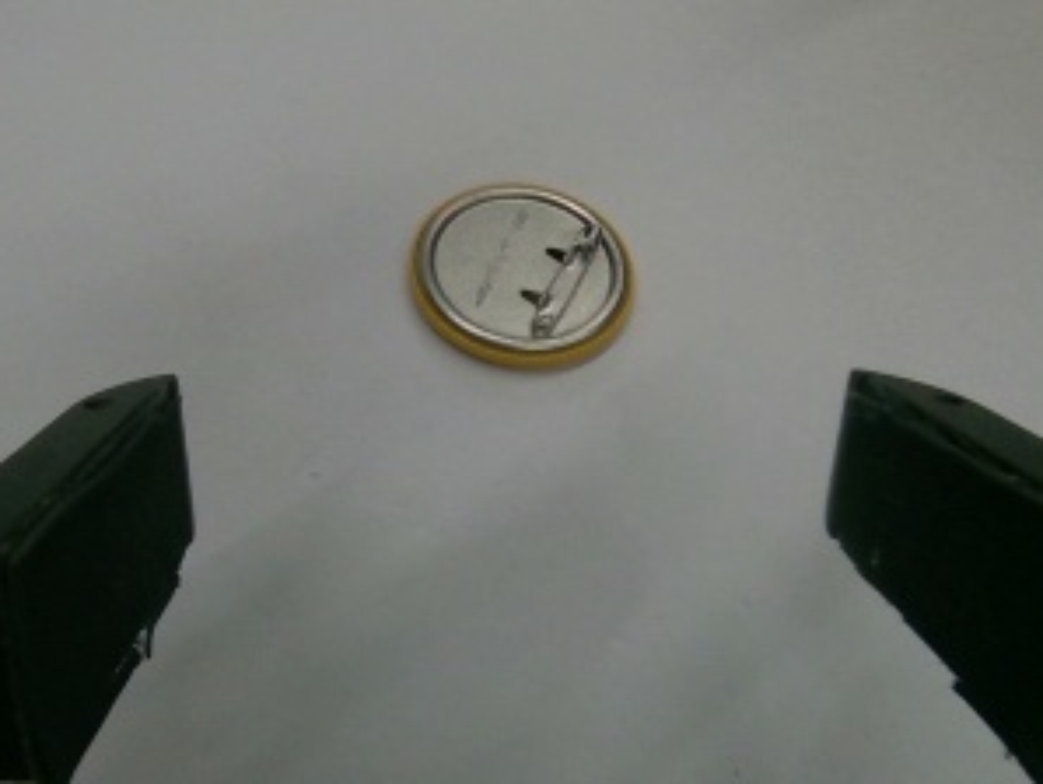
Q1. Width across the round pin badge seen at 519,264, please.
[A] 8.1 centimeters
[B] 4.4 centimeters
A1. B

